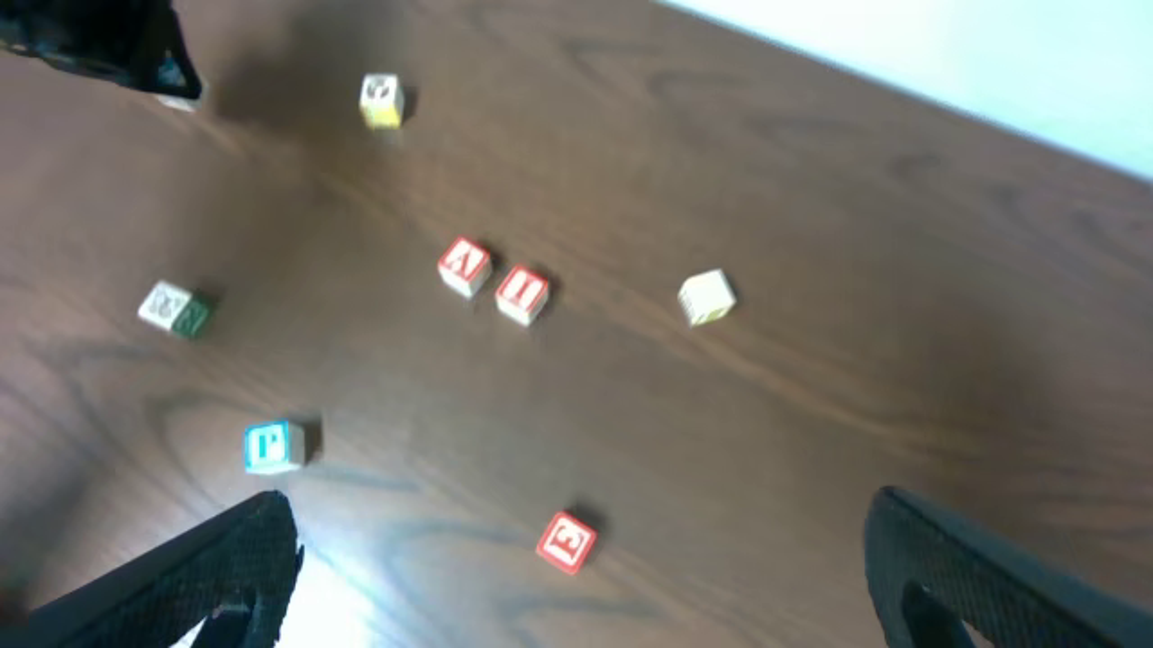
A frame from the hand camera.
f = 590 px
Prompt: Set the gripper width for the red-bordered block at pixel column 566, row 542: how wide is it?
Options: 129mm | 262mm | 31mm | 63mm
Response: 31mm

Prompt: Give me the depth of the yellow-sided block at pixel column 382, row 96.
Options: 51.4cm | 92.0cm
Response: 51.4cm

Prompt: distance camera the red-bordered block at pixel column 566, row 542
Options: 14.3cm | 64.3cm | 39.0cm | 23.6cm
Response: 39.0cm

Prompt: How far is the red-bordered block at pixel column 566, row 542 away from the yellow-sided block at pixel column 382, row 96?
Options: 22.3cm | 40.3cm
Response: 40.3cm

